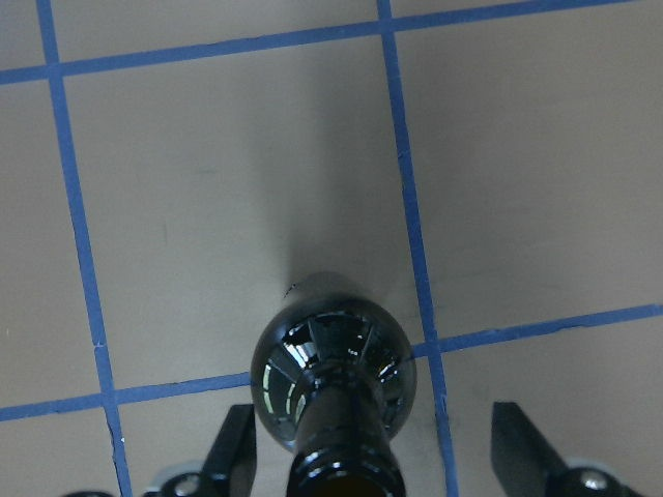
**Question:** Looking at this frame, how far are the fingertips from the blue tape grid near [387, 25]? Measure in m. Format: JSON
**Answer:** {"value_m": 0.293}

